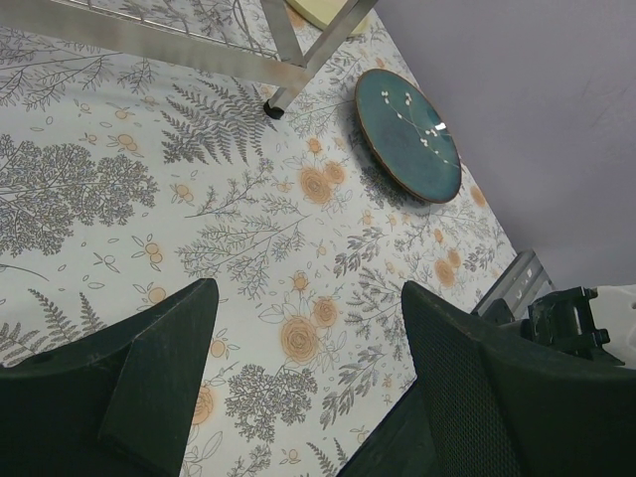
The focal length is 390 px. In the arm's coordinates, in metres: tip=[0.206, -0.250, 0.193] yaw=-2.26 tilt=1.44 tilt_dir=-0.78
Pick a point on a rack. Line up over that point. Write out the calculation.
Rack: at (142, 29)
Spot straight below the gripper: (158, 368)
Error right in the image ≈ -0.083 m
Error up in the image ≈ 0.210 m
Image right, in the arm's axes = (cos(yaw), sin(yaw)) = (cos(-2.26), sin(-2.26)) = (-0.636, -0.772)
Image up, in the arm's axes = (-sin(yaw), cos(yaw)) = (0.772, -0.636)
Move = error right · image right + error up · image up = -0.083 · (-0.636, -0.772) + 0.210 · (0.772, -0.636) = (0.215, -0.069) m
Target = tip + move = (0.206, -0.250) + (0.215, -0.069) = (0.421, -0.319) m
Length of the move = √(0.215² + (-0.069)²) = 0.226 m
Lined up to begin with (within 0.02 m)? 0.226 ≥ 0.02, so no
